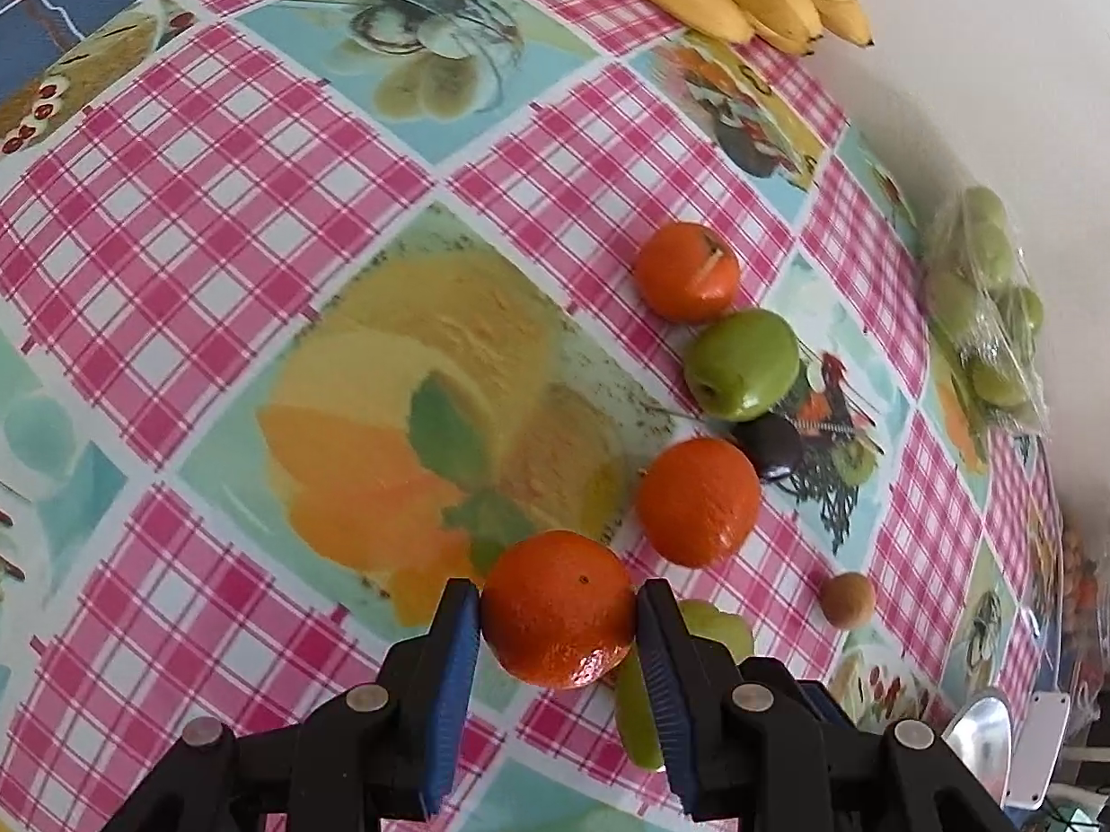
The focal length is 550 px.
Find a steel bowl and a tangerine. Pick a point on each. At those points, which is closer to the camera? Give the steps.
Steel bowl: pixel (982, 734), depth ≈ 26.3 cm
Tangerine: pixel (557, 600), depth ≈ 11.5 cm
Depths: 11.5 < 26.3
Answer: tangerine
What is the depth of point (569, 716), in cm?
15.9
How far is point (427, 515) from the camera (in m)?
0.151
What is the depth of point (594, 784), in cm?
15.8
